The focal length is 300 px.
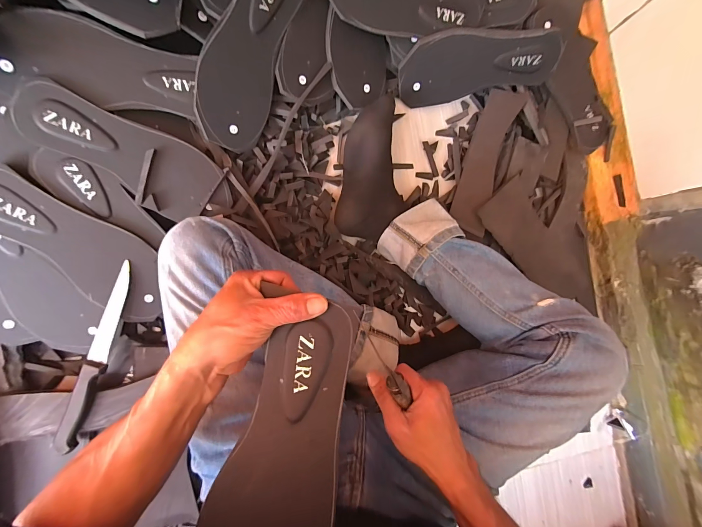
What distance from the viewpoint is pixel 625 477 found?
578mm

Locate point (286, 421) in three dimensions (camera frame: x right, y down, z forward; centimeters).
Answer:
(-5.2, 12.8, 24.2)

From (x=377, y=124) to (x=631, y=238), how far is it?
50.7cm

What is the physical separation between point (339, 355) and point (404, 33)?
0.486 m

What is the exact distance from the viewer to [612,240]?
1.805ft

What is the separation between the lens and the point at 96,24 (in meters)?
0.352

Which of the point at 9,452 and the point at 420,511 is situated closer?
the point at 420,511

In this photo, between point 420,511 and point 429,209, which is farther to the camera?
point 429,209

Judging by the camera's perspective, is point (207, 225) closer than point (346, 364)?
No

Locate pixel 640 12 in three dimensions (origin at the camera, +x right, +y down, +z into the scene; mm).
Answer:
(463, -401, 478)

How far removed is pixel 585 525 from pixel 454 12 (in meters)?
0.925

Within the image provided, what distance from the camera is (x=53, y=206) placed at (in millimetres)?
376

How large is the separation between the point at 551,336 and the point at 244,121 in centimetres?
51.7

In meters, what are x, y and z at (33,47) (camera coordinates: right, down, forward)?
(-0.359, -0.245, 0.340)

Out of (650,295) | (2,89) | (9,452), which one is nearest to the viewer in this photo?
(2,89)

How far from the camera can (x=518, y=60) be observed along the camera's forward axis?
1.572ft

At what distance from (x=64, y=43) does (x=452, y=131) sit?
0.552 meters

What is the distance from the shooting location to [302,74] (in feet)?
1.449

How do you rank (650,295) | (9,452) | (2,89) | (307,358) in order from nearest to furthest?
(307,358) < (2,89) < (9,452) < (650,295)

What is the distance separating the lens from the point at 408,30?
45.7 centimetres

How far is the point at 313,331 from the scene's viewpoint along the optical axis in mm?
252

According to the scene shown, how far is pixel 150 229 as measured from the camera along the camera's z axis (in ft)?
1.385

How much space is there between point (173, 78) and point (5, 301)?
1.184ft
